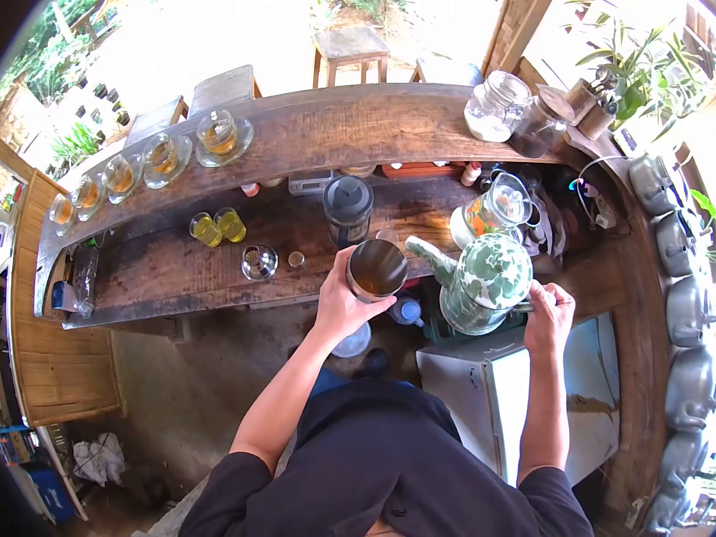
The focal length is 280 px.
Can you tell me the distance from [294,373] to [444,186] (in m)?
0.568

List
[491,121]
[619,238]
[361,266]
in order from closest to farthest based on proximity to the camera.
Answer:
[361,266], [491,121], [619,238]

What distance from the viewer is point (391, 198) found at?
2.187 ft

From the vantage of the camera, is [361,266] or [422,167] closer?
[361,266]

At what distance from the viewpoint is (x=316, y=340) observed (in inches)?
15.56

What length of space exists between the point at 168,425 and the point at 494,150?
7.381ft

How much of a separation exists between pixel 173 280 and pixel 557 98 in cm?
100.5

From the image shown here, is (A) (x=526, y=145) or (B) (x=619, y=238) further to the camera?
(B) (x=619, y=238)

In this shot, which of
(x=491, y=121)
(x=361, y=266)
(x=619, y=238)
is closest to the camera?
(x=361, y=266)

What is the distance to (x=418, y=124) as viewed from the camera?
0.539 meters

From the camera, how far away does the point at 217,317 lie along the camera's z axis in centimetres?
144.6

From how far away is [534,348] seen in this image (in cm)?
32.3

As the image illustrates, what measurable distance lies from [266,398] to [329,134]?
501 millimetres

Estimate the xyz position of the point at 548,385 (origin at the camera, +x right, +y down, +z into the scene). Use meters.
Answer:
(0.267, 0.170, 0.300)

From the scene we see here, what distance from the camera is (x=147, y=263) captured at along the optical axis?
1.997 ft

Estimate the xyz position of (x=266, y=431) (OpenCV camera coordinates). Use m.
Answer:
(-0.140, 0.239, 0.341)

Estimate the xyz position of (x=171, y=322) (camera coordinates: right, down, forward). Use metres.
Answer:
(-1.120, 0.320, 1.360)

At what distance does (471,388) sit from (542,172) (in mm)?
664

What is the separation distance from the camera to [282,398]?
367mm

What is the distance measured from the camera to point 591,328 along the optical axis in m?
0.619

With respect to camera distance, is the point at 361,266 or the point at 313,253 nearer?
the point at 361,266

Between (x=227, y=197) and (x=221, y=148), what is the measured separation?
205 mm

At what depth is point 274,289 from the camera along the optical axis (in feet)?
1.954
